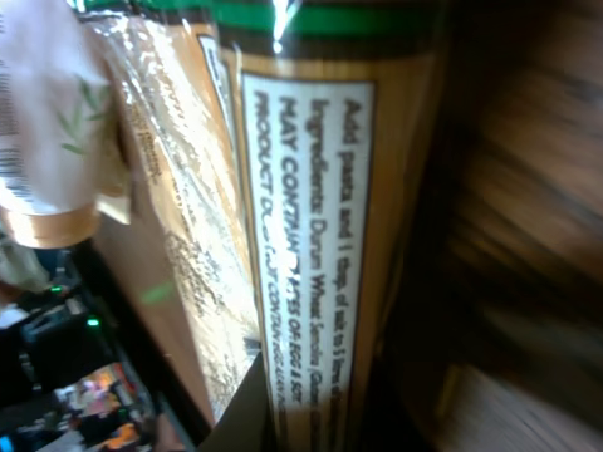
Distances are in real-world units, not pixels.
Determine the distance from the spot at (32, 38) to the spot at (79, 391).
Answer: 0.363 meters
distance camera the spot at (32, 38)
Answer: 0.170 meters
Please report the distance between the lens and the spot at (148, 221).
Answer: 0.244 meters
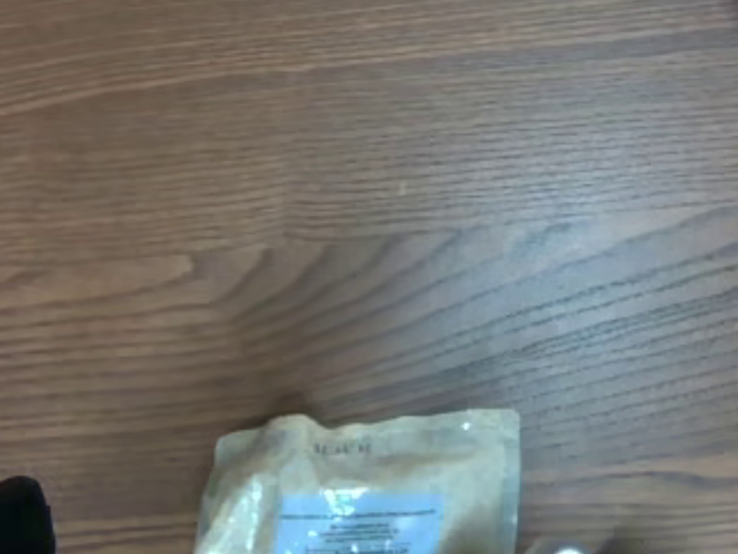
Determine the distance from the spot at (405, 37) to the spot at (635, 391).
Answer: 0.210 meters
distance camera the spot at (635, 391)
Answer: 0.352 meters
Please report the distance between the lens and the spot at (509, 465).
Answer: 0.348 meters
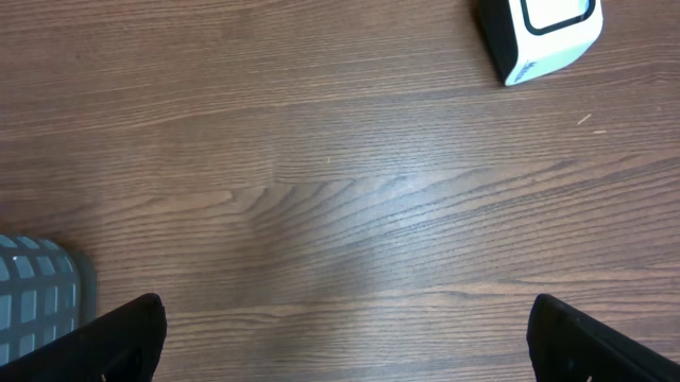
Determine the distance from the spot at (384, 258) to the spot at (404, 318).
Answer: 0.064 meters
distance camera the spot at (404, 318)
Answer: 0.352 meters
Please report the distance between the lens and the spot at (426, 163).
Answer: 0.372 meters
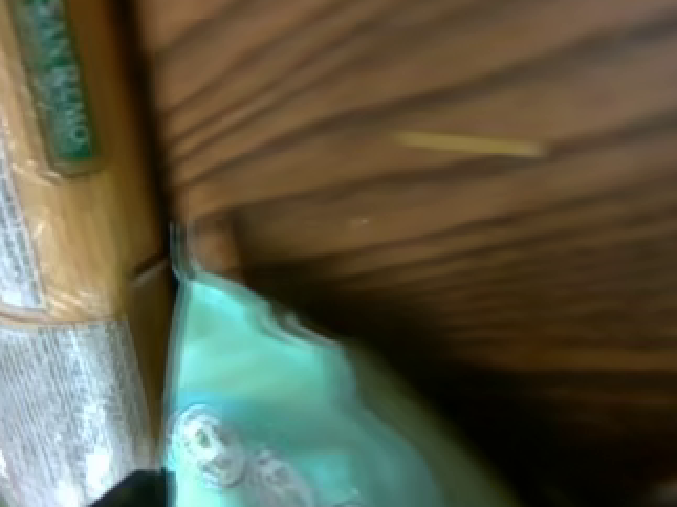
Determine the distance from the spot at (281, 271) to the spot at (208, 55).
Answer: 0.038 meters
distance camera the spot at (623, 36)
Answer: 0.070 meters
Please report the distance between the lens and the spot at (219, 453).
Answer: 0.099 meters
